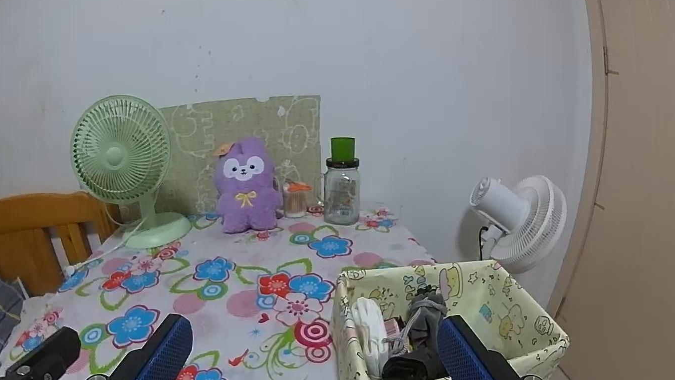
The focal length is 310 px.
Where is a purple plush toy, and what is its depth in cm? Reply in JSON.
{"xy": [248, 203], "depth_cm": 63.6}
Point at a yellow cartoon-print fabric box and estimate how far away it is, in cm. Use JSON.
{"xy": [509, 320], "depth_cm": 27.4}
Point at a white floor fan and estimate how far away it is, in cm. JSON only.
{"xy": [525, 214], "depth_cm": 67.4}
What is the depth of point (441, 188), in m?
0.83
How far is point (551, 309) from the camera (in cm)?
105.5
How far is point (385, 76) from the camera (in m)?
0.69
